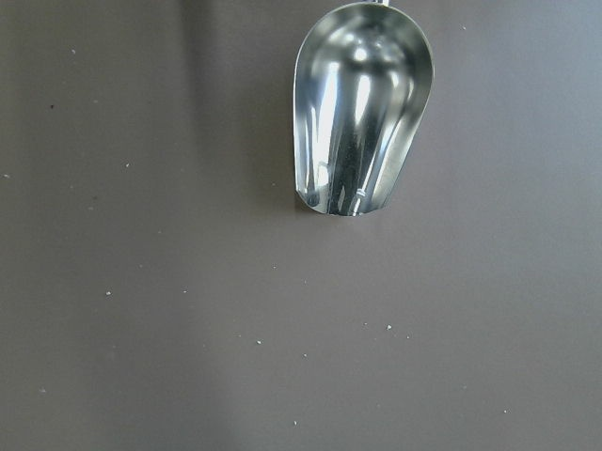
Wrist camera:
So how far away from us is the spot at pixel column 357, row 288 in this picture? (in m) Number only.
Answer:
0.343
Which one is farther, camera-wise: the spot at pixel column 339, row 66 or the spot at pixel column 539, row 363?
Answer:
spot at pixel column 539, row 363
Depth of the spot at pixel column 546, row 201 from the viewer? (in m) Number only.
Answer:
0.360
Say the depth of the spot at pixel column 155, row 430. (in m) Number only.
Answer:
0.328
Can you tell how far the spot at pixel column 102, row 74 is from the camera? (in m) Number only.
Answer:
0.322
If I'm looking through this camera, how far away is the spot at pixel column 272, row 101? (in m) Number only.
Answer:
0.336
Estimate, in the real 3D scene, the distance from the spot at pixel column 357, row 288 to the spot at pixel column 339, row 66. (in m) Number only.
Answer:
0.169
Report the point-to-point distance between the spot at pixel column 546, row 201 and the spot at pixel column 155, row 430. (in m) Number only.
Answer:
0.360
